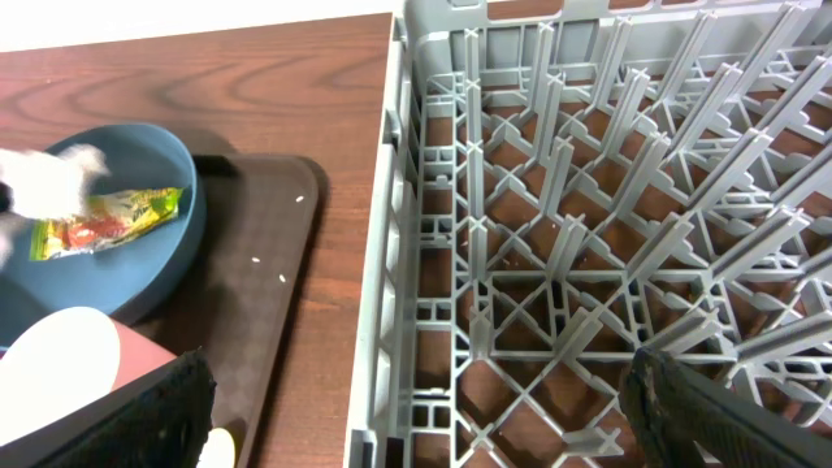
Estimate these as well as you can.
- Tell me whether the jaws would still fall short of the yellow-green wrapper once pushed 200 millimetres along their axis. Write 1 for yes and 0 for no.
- 1
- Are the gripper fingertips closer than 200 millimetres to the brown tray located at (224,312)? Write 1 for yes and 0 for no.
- 0
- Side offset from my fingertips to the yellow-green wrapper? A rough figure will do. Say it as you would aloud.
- two hundred forty-five millimetres to the left
